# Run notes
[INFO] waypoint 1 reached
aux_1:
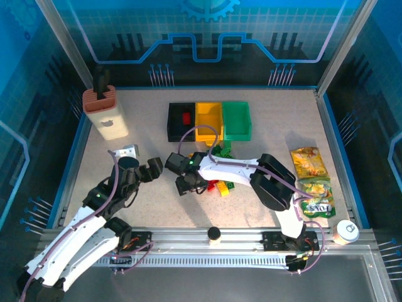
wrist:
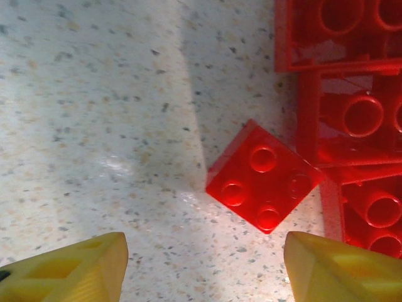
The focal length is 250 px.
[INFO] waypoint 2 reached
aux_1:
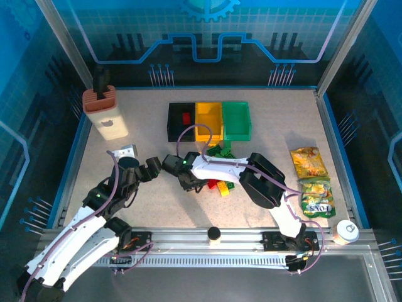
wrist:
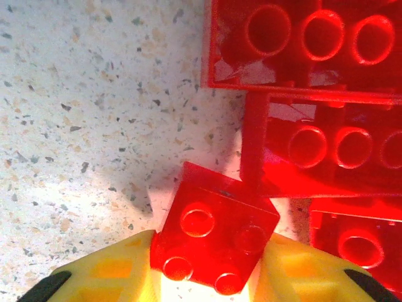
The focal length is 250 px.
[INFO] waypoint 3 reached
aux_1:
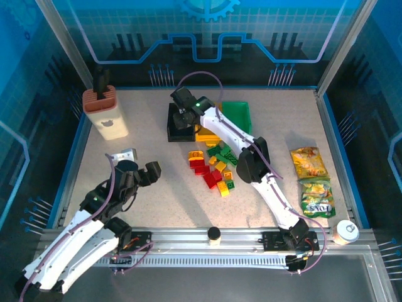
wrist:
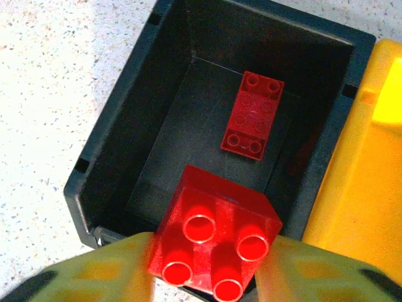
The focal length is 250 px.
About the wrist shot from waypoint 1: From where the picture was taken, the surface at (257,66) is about 9.7 cm away.
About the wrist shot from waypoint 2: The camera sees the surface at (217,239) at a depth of 7.3 cm.
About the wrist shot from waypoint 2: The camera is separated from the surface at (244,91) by 9.0 cm.
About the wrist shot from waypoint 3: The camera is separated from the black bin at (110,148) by 13.7 cm.
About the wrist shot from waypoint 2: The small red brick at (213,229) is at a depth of 7.3 cm.
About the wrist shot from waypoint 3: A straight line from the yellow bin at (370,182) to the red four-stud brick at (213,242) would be 17.4 cm long.
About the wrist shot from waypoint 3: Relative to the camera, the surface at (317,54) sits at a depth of 14.7 cm.
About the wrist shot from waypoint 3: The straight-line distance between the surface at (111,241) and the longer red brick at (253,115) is 13.2 cm.
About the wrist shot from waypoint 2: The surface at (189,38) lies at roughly 8.3 cm from the camera.
